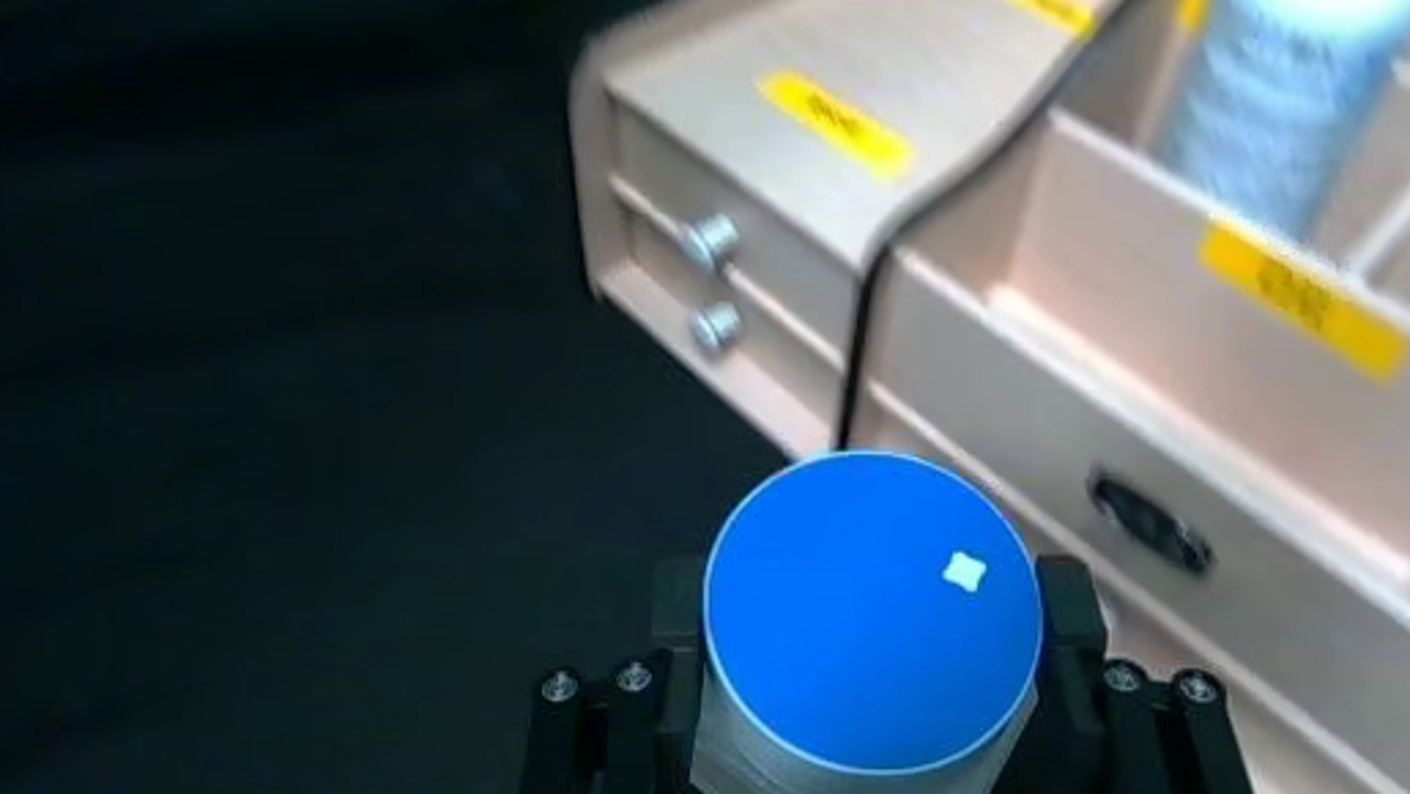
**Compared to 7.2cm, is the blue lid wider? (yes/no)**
No

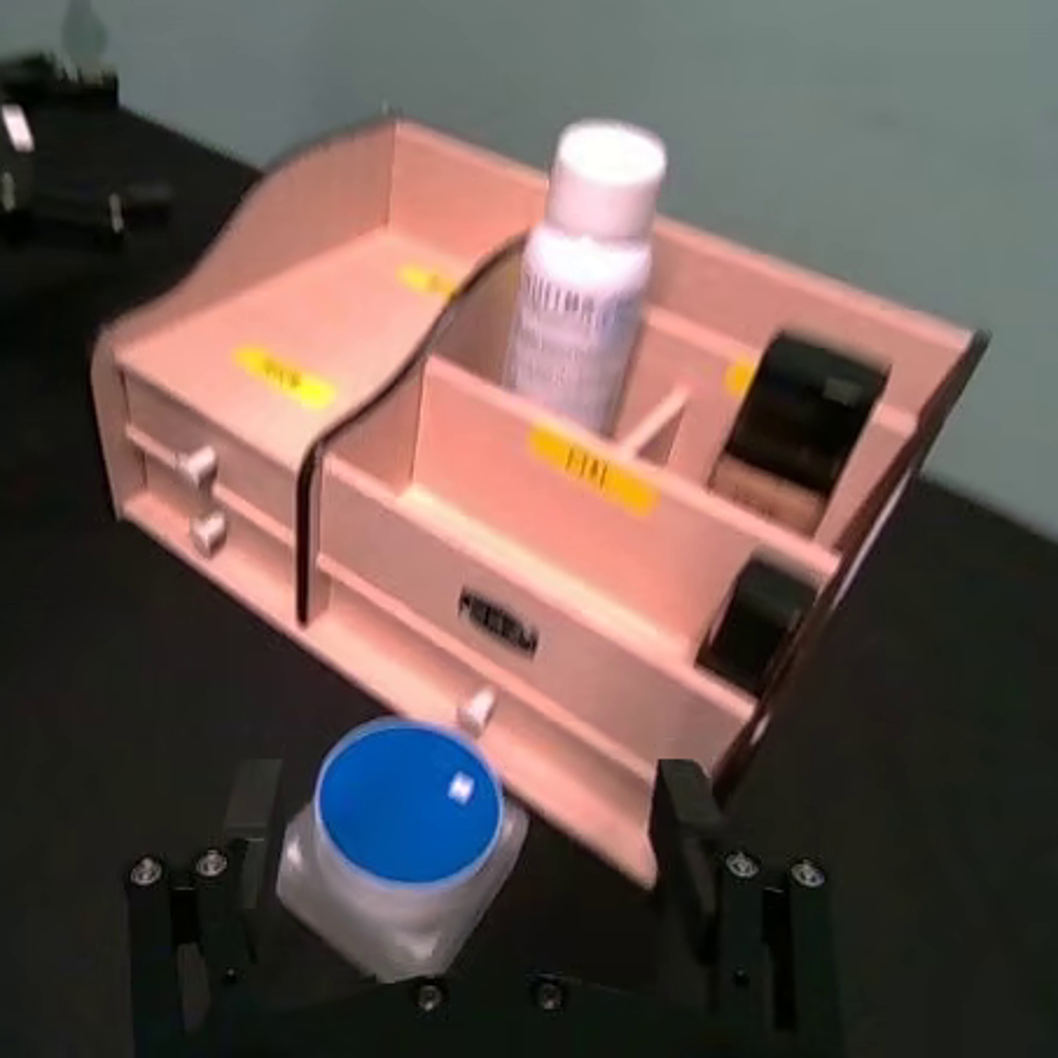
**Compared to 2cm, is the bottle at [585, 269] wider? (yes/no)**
Yes

